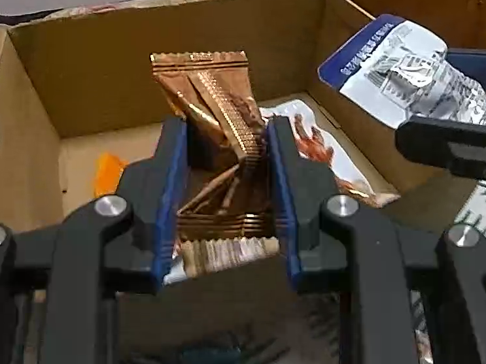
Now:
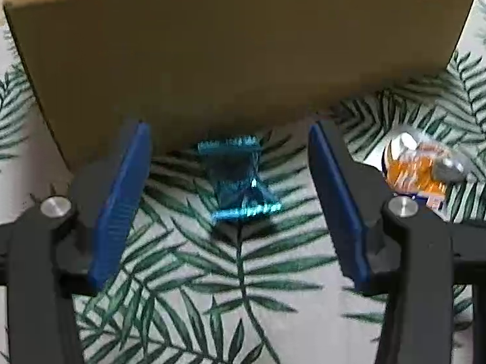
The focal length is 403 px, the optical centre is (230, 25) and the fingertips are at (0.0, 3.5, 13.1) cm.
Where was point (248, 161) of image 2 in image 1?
out of view
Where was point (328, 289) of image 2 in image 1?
out of view
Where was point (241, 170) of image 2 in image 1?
out of view
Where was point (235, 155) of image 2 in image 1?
out of view
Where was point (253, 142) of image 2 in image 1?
[233, 353]
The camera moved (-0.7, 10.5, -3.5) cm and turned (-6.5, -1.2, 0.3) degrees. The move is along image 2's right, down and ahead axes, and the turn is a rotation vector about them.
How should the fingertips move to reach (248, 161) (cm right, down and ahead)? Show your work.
Same point in image 1: out of view, so can't triangulate
Depth by eye ≈ 22.7 cm
Right of the camera ≈ 1.1 cm
Down from the camera ≈ 8.0 cm
Offset = (right, down, depth) - fingertips = (1.1, 8.0, 22.7) - (0.0, 3.5, 13.1) = (1.1, 4.5, 9.6) cm
Between the fingers? no
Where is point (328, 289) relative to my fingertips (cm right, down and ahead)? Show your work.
Same point in image 1: out of view, so can't triangulate
Depth by eye ≈ 16.8 cm
Right of the camera ≈ 4.9 cm
Down from the camera ≈ 13.4 cm
Offset = (right, down, depth) - fingertips = (4.9, 13.4, 16.8) - (0.0, 3.5, 13.1) = (4.9, 9.9, 3.7) cm
Between the fingers? no
